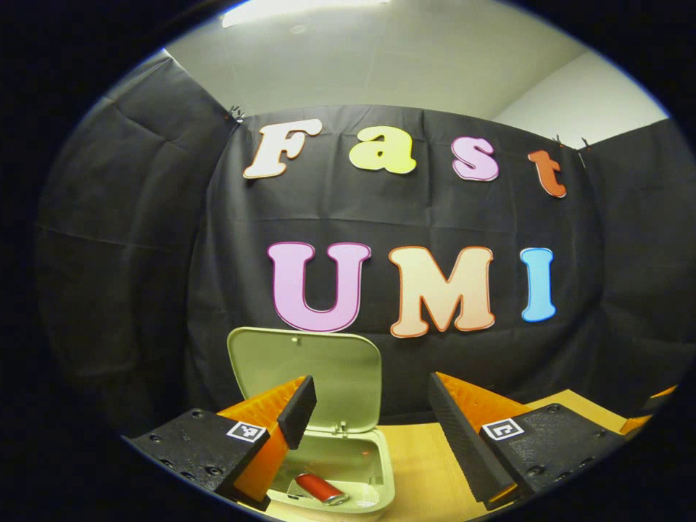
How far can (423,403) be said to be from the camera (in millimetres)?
575

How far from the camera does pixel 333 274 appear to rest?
62.0 centimetres

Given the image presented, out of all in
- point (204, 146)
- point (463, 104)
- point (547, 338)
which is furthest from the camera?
point (463, 104)

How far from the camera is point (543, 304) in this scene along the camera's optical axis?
524mm

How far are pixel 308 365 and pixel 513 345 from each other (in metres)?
0.673

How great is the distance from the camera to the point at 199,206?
2.145ft

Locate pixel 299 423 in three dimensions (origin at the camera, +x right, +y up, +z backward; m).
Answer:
(-0.030, -0.100, -0.092)

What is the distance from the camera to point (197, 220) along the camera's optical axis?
0.655 meters

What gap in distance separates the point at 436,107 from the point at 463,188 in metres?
1.575

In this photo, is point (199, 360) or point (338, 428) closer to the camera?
point (338, 428)

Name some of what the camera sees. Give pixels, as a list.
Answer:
- garbage bin (346, 471)

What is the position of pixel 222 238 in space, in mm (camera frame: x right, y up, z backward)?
(-416, 83, -674)

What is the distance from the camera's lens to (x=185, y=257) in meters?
0.612

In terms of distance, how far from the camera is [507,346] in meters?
0.543

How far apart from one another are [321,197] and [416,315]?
0.471m

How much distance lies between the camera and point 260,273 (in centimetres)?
64.4

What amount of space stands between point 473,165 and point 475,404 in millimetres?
795

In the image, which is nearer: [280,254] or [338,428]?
[338,428]
